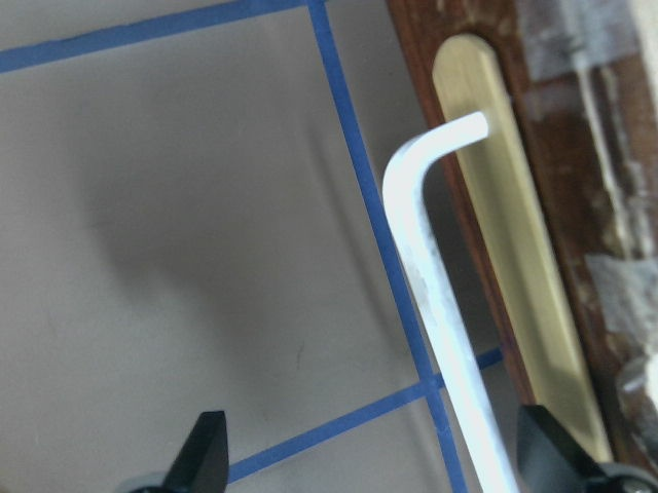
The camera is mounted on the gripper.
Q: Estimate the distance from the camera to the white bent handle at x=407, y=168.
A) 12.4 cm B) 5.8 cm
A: A)
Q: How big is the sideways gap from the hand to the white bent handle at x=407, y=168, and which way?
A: 0.8 cm right
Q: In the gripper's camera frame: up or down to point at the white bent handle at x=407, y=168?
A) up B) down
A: A)
